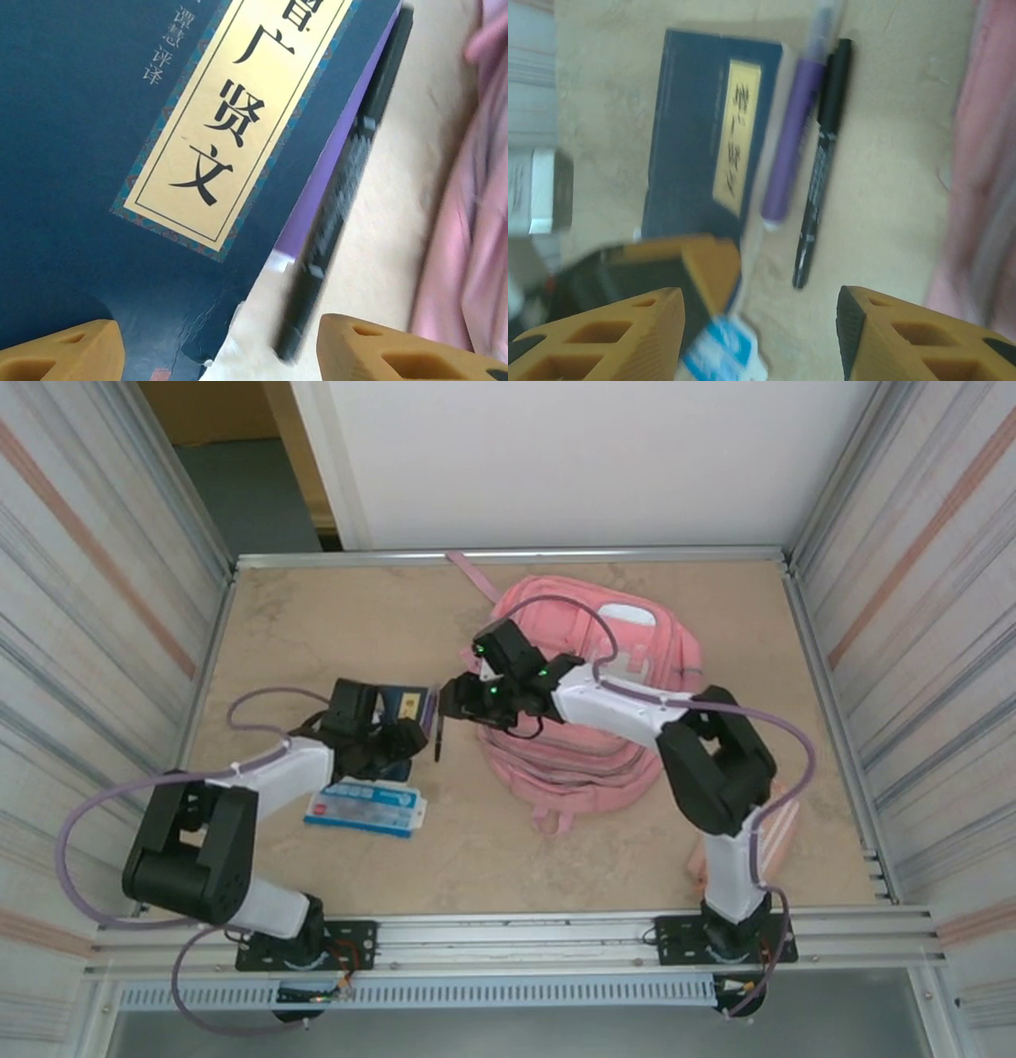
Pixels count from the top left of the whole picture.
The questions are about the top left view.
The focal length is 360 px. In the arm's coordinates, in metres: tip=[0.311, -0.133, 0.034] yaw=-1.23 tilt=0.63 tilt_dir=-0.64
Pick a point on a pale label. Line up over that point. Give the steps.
Pale label: at (214, 148)
Going straight down, the gripper lands at: (212, 330)
Offset right in the image ≈ -0.002 m
Offset up in the image ≈ 0.048 m
Image right, in the arm's axes = (cos(yaw), sin(yaw)) = (cos(-1.23), sin(-1.23)) = (0.334, -0.942)
Image up, in the arm's axes = (-sin(yaw), cos(yaw)) = (0.942, 0.334)
Move = offset right × image right + offset up × image up = -0.002 × (0.334, -0.942) + 0.048 × (0.942, 0.334) = (0.045, 0.018) m
Goal = tip + move = (0.311, -0.133) + (0.045, 0.018) = (0.356, -0.115) m
Length of the move = √(0.045² + 0.018²) = 0.048 m
Lined up already (within 0.02 m)? 0.048 ≥ 0.02, so no
